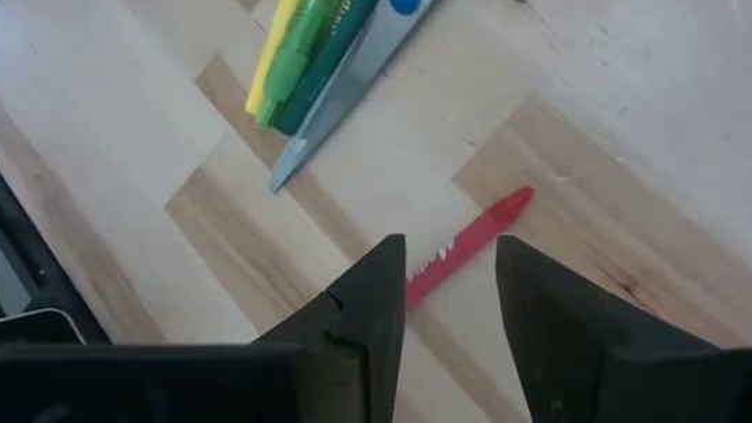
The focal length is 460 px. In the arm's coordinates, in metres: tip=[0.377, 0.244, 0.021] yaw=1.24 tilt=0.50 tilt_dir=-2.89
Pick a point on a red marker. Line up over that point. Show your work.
Red marker: at (458, 251)
Spot straight below the gripper: (472, 239)
Gap right in the picture ~ -0.005 m
Gap up in the picture ~ -0.004 m
Picture right, in the arm's axes = (cos(yaw), sin(yaw)) = (cos(1.24), sin(1.24)) = (0.325, 0.946)
Picture up, in the arm's axes = (-sin(yaw), cos(yaw)) = (-0.946, 0.325)
Move = gap right * picture right + gap up * picture up = -0.005 * (0.325, 0.946) + (-0.004) * (-0.946, 0.325) = (0.002, -0.006) m
Goal = tip + move = (0.377, 0.244) + (0.002, -0.006) = (0.379, 0.238) m
Length of the move = sqrt(0.002**2 + (-0.006)**2) = 0.006 m
Lined up already (within 0.02 m)? 0.006 < 0.02, so yes
